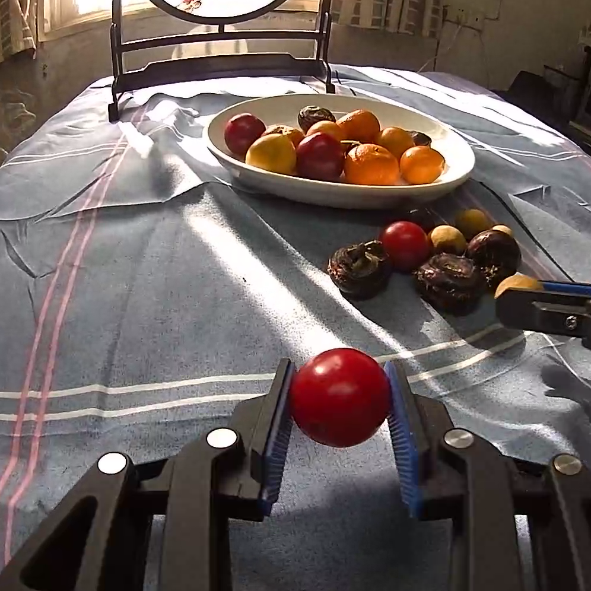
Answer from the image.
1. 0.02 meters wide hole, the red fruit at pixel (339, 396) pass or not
no
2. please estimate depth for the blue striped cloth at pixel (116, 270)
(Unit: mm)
201
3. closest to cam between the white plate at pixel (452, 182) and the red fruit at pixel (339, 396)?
red fruit
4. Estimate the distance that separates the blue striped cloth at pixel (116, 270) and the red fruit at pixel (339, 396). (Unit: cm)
17.9
